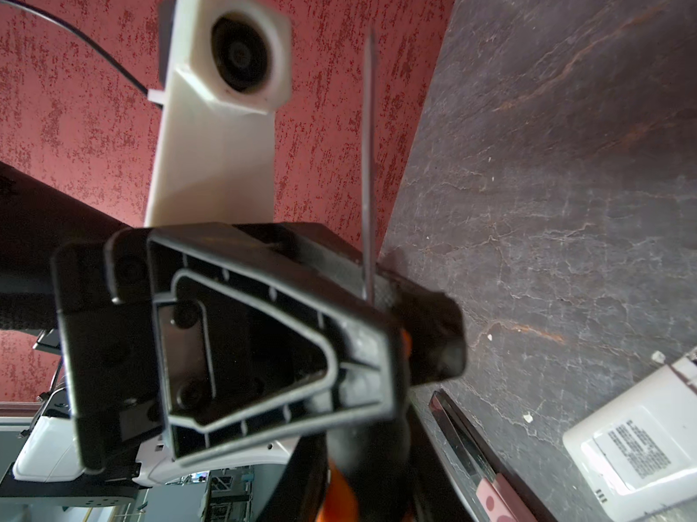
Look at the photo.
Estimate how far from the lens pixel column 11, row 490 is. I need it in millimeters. ~259 millimeters
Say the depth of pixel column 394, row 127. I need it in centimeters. ~62.6 centimeters
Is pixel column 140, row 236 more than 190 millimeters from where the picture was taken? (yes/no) no
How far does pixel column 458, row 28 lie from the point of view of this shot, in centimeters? ~50.0 centimeters
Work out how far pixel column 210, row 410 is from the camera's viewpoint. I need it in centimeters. ~8.6 centimeters
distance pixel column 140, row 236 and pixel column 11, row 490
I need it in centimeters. ~33.2 centimeters
